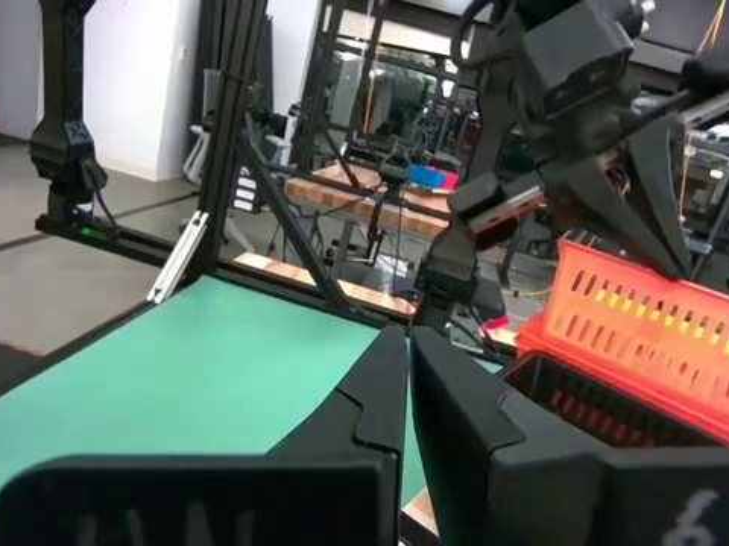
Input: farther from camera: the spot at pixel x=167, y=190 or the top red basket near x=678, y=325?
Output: the spot at pixel x=167, y=190
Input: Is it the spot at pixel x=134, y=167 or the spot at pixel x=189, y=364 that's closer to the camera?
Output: the spot at pixel x=189, y=364
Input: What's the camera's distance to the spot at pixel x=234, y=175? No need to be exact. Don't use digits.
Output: seventy-three centimetres
